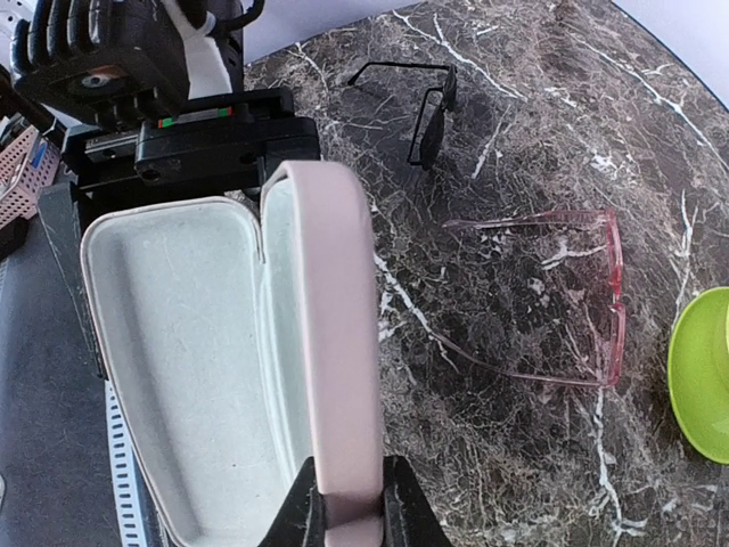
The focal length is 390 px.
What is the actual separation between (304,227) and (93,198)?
0.116 metres

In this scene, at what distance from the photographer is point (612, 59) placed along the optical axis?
1.253ft

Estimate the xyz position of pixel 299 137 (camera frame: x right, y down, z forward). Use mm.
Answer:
(-20, -50, 135)

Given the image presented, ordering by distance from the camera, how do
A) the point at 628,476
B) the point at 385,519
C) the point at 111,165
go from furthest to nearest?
the point at 628,476
the point at 111,165
the point at 385,519

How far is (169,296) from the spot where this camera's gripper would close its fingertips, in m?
0.091

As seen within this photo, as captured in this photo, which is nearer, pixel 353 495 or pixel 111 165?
pixel 353 495

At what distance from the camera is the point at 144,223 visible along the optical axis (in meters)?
0.125

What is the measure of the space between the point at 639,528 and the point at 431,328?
0.247 m

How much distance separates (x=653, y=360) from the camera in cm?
25.1

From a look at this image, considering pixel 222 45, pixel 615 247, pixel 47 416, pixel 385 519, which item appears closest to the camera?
pixel 385 519

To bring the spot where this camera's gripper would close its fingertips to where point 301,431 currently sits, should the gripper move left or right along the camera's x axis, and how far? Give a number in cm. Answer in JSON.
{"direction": "left", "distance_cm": 2.1}

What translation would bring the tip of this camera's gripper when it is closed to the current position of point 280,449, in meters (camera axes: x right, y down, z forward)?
(-0.031, 0.022, 0.059)

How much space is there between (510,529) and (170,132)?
1.065 feet

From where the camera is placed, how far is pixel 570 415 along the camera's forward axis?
0.843 feet

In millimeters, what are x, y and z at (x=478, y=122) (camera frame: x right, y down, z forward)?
(135, -164, 387)

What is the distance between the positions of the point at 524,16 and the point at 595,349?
478 millimetres

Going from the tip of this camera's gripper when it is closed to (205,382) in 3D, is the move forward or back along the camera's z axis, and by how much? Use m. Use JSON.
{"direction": "forward", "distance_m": 0.050}

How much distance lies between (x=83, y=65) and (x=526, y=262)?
32.9 cm

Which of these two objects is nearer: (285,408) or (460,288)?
(285,408)

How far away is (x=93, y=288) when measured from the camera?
121 mm

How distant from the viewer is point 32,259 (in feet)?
1.688

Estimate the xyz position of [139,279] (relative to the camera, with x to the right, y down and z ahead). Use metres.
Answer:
(-0.079, 0.002, 0.130)

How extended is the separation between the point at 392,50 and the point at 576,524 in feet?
1.866

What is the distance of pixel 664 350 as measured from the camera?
251 mm

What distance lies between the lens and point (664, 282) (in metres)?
0.271

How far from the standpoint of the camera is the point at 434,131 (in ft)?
1.147

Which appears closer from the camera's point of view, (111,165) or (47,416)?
(111,165)
